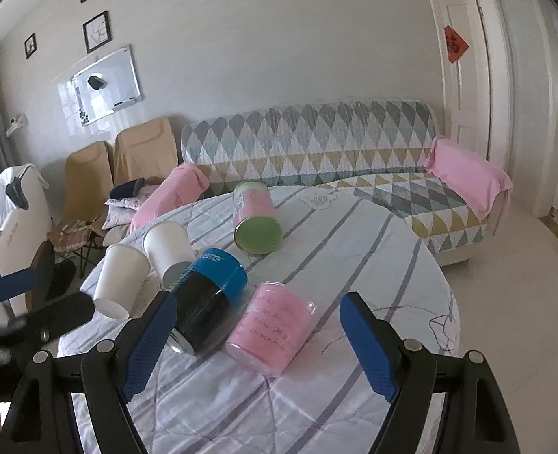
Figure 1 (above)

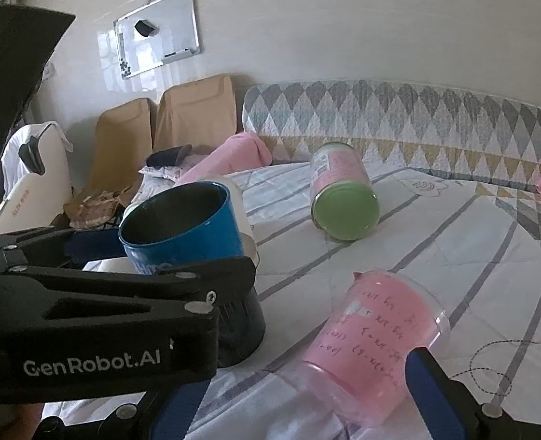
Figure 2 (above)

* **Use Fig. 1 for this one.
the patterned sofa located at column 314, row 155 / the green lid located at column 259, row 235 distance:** 1.09 m
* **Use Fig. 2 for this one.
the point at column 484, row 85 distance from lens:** 1.09 m
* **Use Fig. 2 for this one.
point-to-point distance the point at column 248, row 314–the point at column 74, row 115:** 2.37 m
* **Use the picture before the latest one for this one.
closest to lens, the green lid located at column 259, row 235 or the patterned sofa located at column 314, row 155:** the green lid
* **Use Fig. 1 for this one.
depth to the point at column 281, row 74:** 1.28 m
